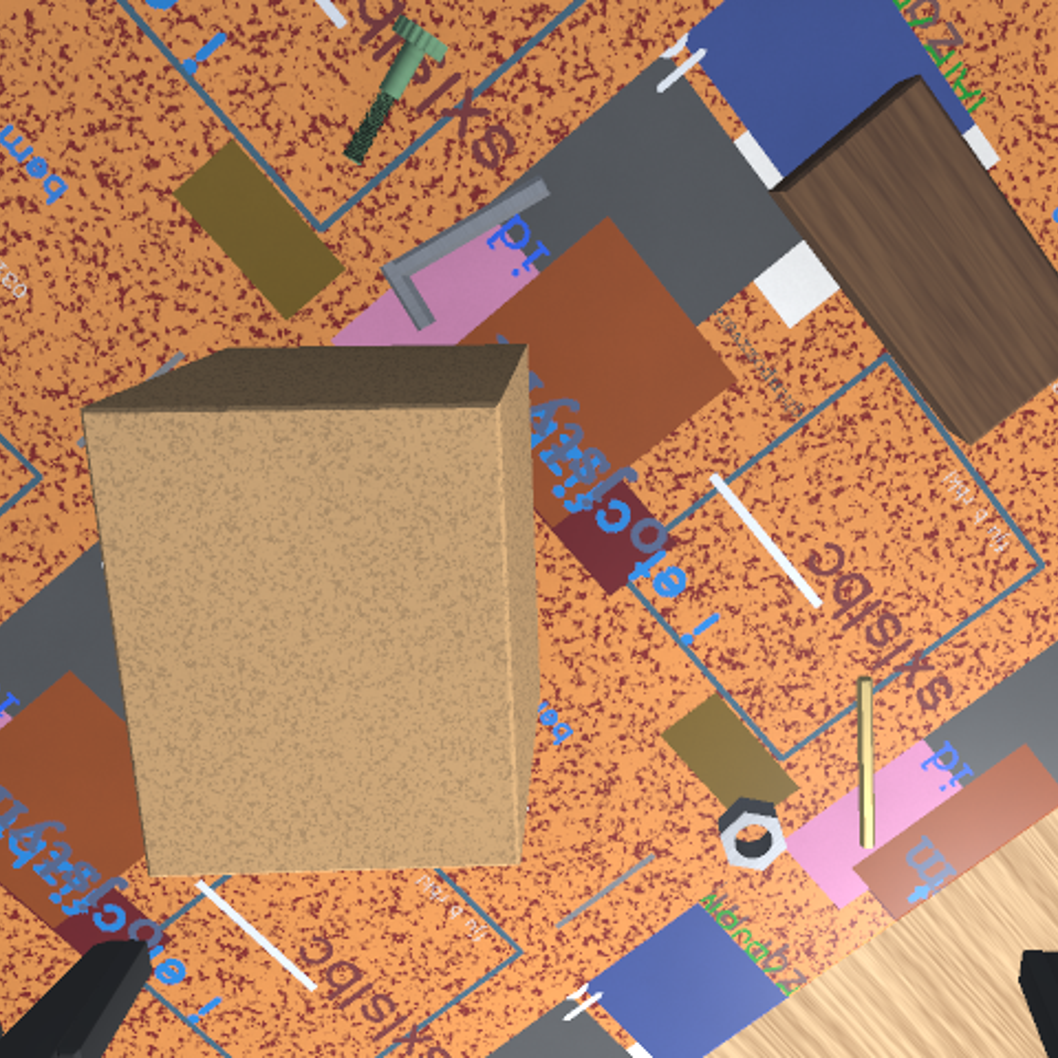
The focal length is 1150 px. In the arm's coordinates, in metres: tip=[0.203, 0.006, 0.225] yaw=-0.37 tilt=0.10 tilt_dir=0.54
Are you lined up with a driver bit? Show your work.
Driver bit: at (865, 761)
Spot straight below the gripper: (590, 549)
Error right in the image ≈ 0.072 m
Error up in the image ≈ -0.059 m
Image right, in the arm's axes = (cos(yaw), sin(yaw)) = (cos(-0.37), sin(-0.37)) = (0.932, -0.362)
Image up, in the arm's axes = (-sin(yaw), cos(yaw)) = (0.362, 0.932)
Move = error right · image right + error up · image up = 0.072 · (0.932, -0.362) + (-0.059) · (0.362, 0.932) = (0.046, -0.081) m
New position = tip + move = (0.203, 0.006) + (0.046, -0.081) = (0.249, -0.075) m
Length of the move = √(0.046² + (-0.081)²) = 0.093 m
Lined up (within 0.02 m)? 0.093 ≥ 0.02, so no
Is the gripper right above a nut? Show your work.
Nut: at (754, 849)
Spot straight below the gripper: (590, 549)
Error right in the image ≈ 0.043 m
Error up in the image ≈ -0.084 m
Image right, in the arm's axes = (cos(yaw), sin(yaw)) = (cos(-0.37), sin(-0.37)) = (0.932, -0.362)
Image up, in the arm's axes = (-sin(yaw), cos(yaw)) = (0.362, 0.932)
Move = error right · image right + error up · image up = 0.043 · (0.932, -0.362) + (-0.084) · (0.362, 0.932) = (0.010, -0.094) m
New position = tip + move = (0.203, 0.006) + (0.010, -0.094) = (0.213, -0.088) m
Length of the move = √(0.010² + (-0.094)²) = 0.095 m
Lined up (within 0.02 m)? 0.095 ≥ 0.02, so no
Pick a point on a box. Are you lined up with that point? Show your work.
Box: at (325, 605)
Spot straight below the gripper: (590, 549)
Error right in the image ≈ -0.047 m
Error up in the image ≈ 0.015 m (as if seen from straight overhead; perspective puts the point's pixel below the landing spot)
Image right, in the arm's axes = (cos(yaw), sin(yaw)) = (cos(-0.37), sin(-0.37)) = (0.932, -0.362)
Image up, in the arm's axes = (-sin(yaw), cos(yaw)) = (0.362, 0.932)
Move = error right · image right + error up · image up = -0.047 · (0.932, -0.362) + 0.015 · (0.362, 0.932) = (-0.038, 0.031) m
New position = tip + move = (0.203, 0.006) + (-0.038, 0.031) = (0.165, 0.037) m
Length of the move = √((-0.038)² + 0.031²) = 0.049 m
Lined up (within 0.02 m)? 0.049 ≥ 0.02, so no
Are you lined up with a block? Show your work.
Block: at (937, 261)
Spot straight below the gripper: (590, 549)
Error right in the image ≈ 0.077 m
Error up in the image ≈ 0.072 m
Image right, in the arm's axes = (cos(yaw), sin(yaw)) = (cos(-0.37), sin(-0.37)) = (0.932, -0.362)
Image up, in the arm's axes = (-sin(yaw), cos(yaw)) = (0.362, 0.932)
Move = error right · image right + error up · image up = 0.077 · (0.932, -0.362) + 0.072 · (0.362, 0.932) = (0.098, 0.039) m
New position = tip + move = (0.203, 0.006) + (0.098, 0.039) = (0.301, 0.045) m
Length of the move = √(0.098² + 0.039²) = 0.105 m
Lined up (within 0.02 m)? 0.105 ≥ 0.02, so no
